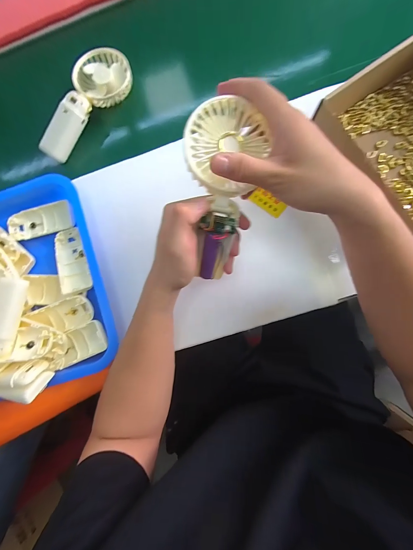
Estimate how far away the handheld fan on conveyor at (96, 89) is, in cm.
38.1
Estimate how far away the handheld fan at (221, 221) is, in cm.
25.2
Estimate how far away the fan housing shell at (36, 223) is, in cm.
37.3
